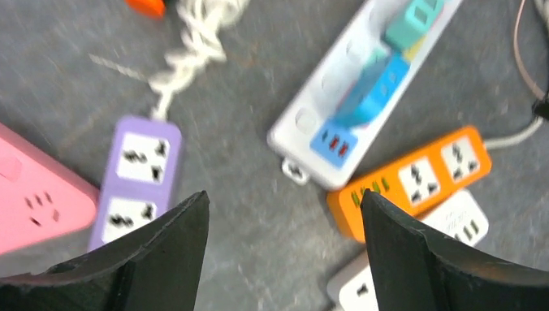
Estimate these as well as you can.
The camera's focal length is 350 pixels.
The distance from the camera to point (494, 235) minus the distance to point (445, 300) comes out to 28 cm.
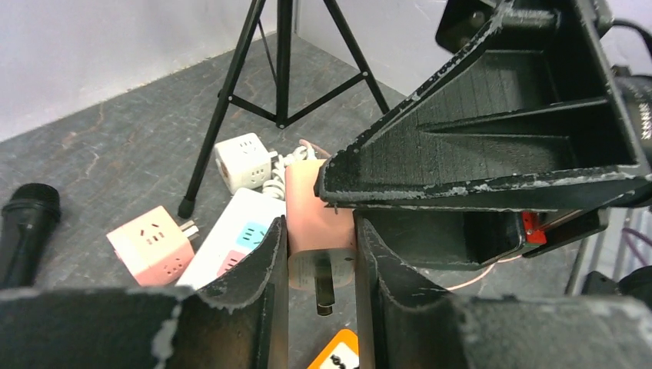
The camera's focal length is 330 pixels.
The distance from the camera to point (474, 246) minus the distance to point (532, 194) comes out to 8 cm.
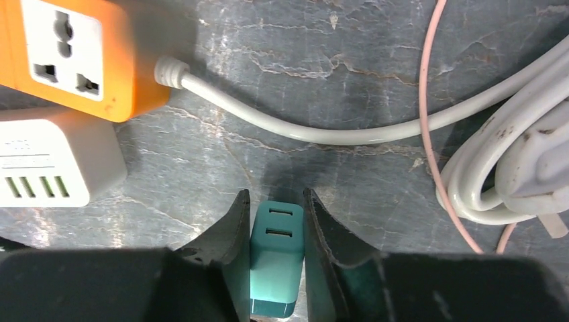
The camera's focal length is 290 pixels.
The distance from the camera to point (178, 125) minus the distance to point (140, 15) comes out to 4 cm.
